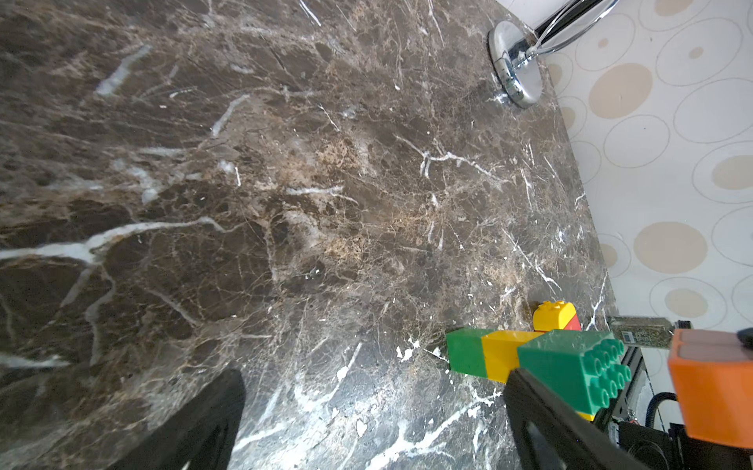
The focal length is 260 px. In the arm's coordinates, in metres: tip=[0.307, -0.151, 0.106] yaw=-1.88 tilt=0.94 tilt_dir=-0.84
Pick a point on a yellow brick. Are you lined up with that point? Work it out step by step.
Yellow brick: at (553, 315)
Where the gripper would land if it went straight down: (289, 357)
Offset right in the picture ≈ 0.331 m
Offset up in the picture ≈ 0.027 m
Picture right, in the arm's axes = (cos(yaw), sin(yaw)) = (cos(-1.88), sin(-1.88)) = (-0.304, -0.953)
Picture up, in the arm's axes = (-sin(yaw), cos(yaw)) = (0.953, -0.304)
Move = offset right * picture right + offset up * picture up = 0.331 * (-0.304, -0.953) + 0.027 * (0.953, -0.304) = (-0.075, -0.324) m
Goal = tip + move = (0.307, -0.151) + (-0.075, -0.324) = (0.232, -0.475) m
Distance to move = sqrt((-0.075)^2 + (-0.324)^2) = 0.333 m
Lined up (within 0.02 m)? 0.333 >= 0.02, so no
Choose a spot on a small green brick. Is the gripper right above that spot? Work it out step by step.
Small green brick: at (464, 340)
Where the gripper would land if it went straight down: (289, 357)
Offset right in the picture ≈ 0.151 m
Offset up in the picture ≈ 0.005 m
Picture right, in the arm's axes = (cos(yaw), sin(yaw)) = (cos(-1.88), sin(-1.88)) = (-0.304, -0.953)
Picture up, in the arm's axes = (-sin(yaw), cos(yaw)) = (0.953, -0.304)
Move = offset right * picture right + offset up * picture up = 0.151 * (-0.304, -0.953) + 0.005 * (0.953, -0.304) = (-0.041, -0.145) m
Goal = tip + move = (0.307, -0.151) + (-0.041, -0.145) = (0.266, -0.296) m
Distance to move = sqrt((-0.041)^2 + (-0.145)^2) = 0.151 m
Lined up (within 0.02 m)? 0.151 >= 0.02, so no
